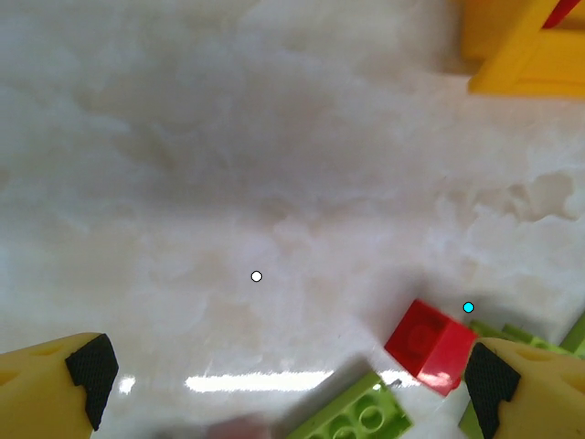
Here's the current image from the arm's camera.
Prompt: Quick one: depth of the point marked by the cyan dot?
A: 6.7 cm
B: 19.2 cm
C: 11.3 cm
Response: B

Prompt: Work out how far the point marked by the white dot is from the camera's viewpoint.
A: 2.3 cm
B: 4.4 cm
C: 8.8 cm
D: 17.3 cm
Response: D

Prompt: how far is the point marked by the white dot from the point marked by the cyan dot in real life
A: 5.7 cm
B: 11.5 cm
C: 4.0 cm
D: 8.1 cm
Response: B

